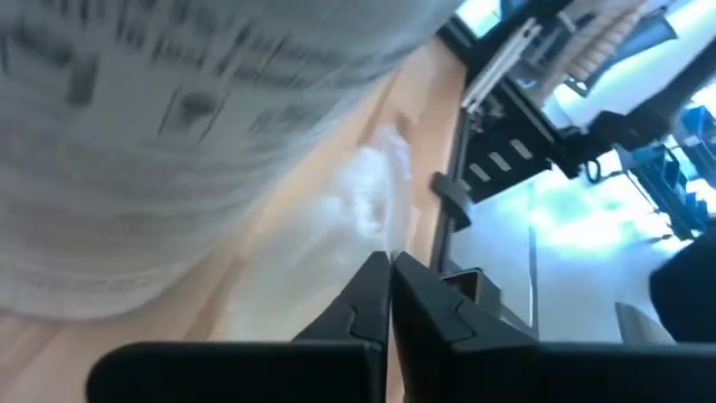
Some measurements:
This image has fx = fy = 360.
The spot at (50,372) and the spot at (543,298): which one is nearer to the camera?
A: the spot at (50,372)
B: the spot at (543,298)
A
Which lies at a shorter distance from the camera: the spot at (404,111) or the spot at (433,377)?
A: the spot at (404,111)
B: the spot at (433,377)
B
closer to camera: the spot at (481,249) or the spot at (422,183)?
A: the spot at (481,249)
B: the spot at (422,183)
B
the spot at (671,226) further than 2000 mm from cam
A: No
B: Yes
B
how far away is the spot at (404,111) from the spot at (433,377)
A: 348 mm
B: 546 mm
A
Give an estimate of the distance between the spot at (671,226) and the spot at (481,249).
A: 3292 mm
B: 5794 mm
A
